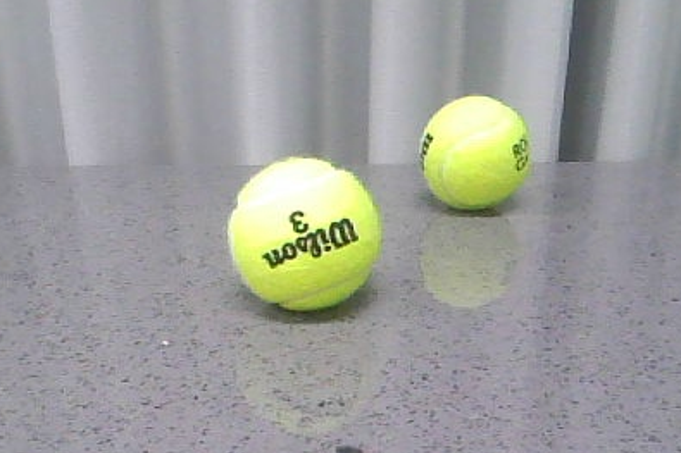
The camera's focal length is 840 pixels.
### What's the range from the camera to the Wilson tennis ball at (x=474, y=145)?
0.497 m

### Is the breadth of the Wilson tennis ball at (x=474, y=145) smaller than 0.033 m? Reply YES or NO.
NO

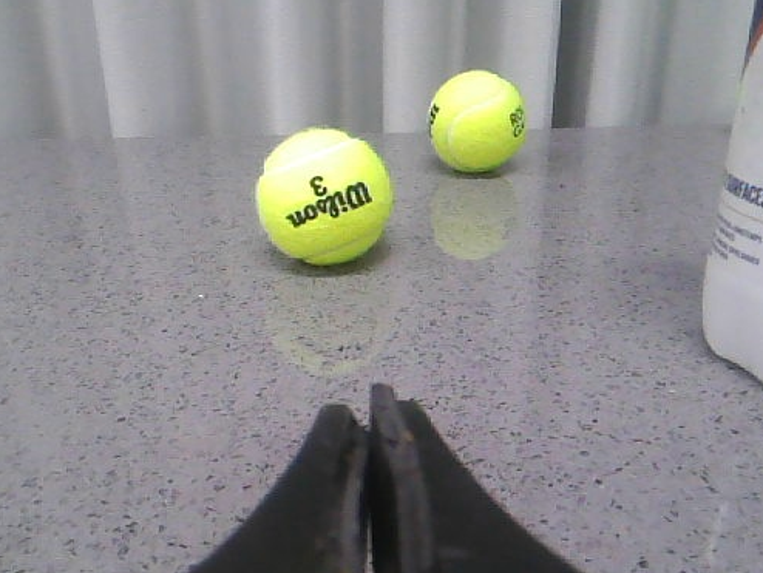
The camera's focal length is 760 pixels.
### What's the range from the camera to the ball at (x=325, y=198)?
0.359 m

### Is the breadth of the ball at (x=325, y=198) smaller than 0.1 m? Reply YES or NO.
YES

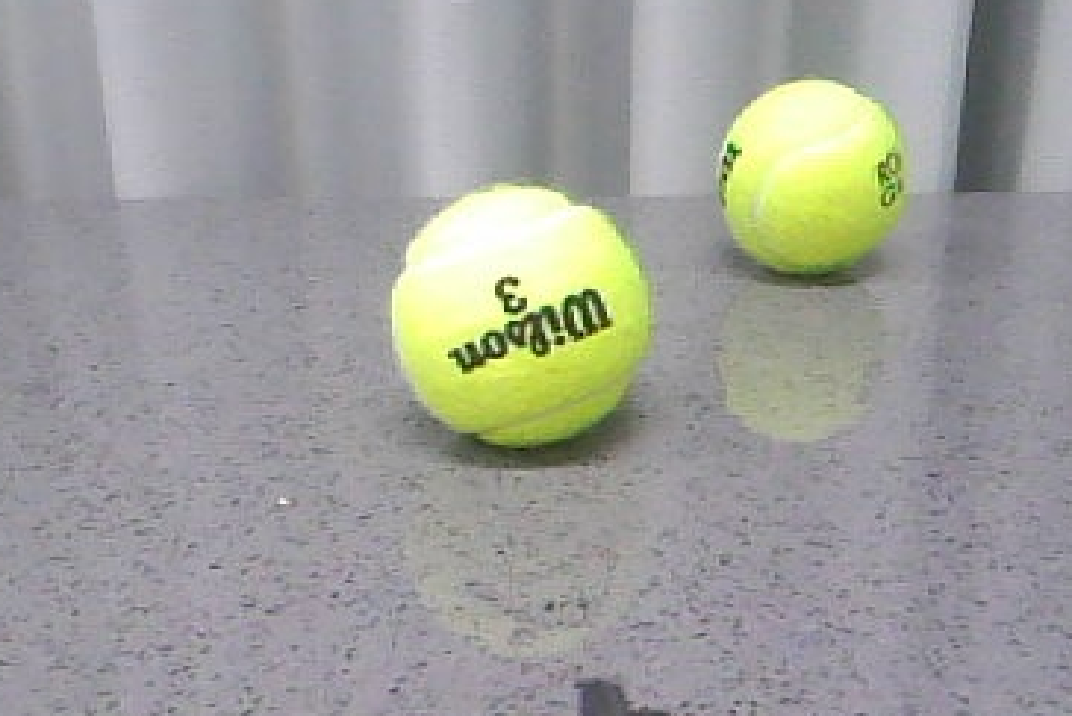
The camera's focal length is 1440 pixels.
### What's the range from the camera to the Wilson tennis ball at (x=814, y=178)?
0.498 m

